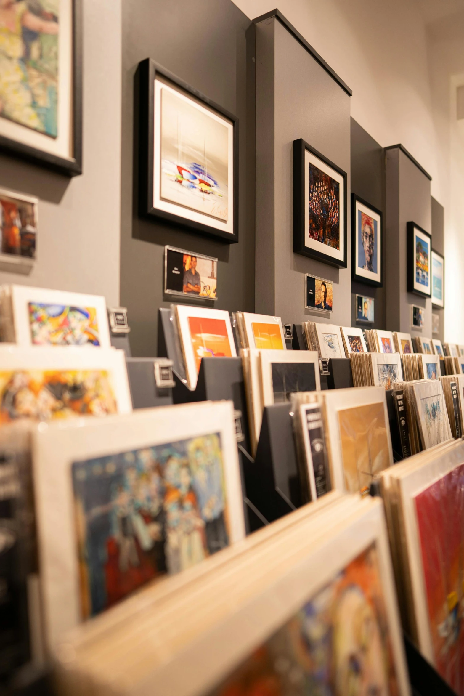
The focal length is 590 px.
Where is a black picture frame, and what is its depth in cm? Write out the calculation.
Position in the image: (148, 151)
Opposite edges: (147, 59), (200, 233)
Span in the image = √((200 - 147)² + (233 - 59)²) = 182 px
Physical span ≈ 58.6 cm
Distance from the camera = focal length × physical span / span in the image = 590 × 58.6 / 182 = 190.0 cm
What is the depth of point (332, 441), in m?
1.44
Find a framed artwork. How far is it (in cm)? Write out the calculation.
Position in the image: (132, 504)
Opposite edges: (42, 585), (232, 414)
Span in the image = √((232 - 42)² + (585 - 414)²) = 256 px
Physical span ≈ 44.0 cm
Distance from the camera = focal length × physical span / span in the image = 590 × 44.0 / 256 = 101.4 cm
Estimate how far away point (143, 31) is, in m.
1.94
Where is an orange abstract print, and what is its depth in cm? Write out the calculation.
Position in the image: (208, 338)
Opposite edges: (198, 317), (218, 357)
Span in the image = √((218 - 198)² + (357 - 317)²) = 45 px
Physical span ≈ 14.3 cm
Distance from the camera = focal length × physical span / span in the image = 590 × 14.3 / 45 = 187.5 cm
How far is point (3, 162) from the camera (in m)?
1.46
